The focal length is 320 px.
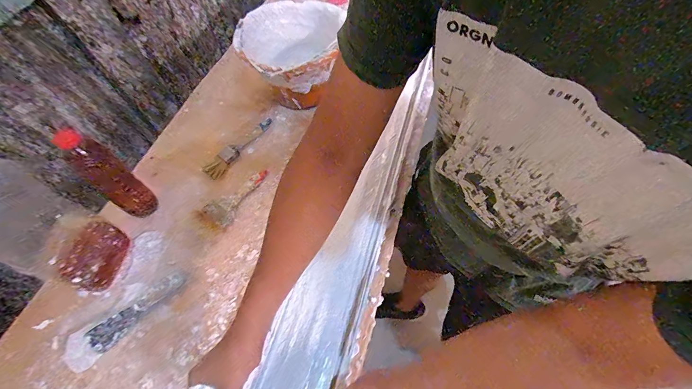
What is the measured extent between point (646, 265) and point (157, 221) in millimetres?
740

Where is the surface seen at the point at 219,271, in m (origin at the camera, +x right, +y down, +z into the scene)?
(-0.238, 0.145, 0.596)

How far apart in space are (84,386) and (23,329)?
16.5 cm

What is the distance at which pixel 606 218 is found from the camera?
0.22 m

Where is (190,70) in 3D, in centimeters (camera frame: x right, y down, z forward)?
(-69.9, -56.0, 143.0)

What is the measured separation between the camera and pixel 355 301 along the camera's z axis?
519mm

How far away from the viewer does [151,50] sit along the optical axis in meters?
1.21

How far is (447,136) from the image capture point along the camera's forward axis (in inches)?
14.60

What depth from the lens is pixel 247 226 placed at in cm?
64.3

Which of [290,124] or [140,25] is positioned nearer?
[290,124]

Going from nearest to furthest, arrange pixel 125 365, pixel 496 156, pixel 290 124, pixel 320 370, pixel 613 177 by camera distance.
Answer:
pixel 613 177, pixel 496 156, pixel 320 370, pixel 125 365, pixel 290 124

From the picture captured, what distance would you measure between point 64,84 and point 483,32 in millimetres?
1244

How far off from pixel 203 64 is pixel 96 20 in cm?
51.8

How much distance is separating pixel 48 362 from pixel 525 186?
2.447ft

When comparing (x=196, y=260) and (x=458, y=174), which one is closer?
(x=458, y=174)

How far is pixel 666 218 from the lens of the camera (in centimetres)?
18.3

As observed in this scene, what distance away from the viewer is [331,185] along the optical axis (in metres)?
0.39

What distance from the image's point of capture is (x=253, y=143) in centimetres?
74.5

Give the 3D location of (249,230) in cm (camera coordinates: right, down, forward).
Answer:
(-19.5, 7.3, 64.0)

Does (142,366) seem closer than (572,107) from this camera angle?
No

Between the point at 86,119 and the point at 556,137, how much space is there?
1.35 m

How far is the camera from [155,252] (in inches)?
24.23

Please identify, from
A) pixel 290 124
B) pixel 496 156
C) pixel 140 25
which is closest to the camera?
pixel 496 156
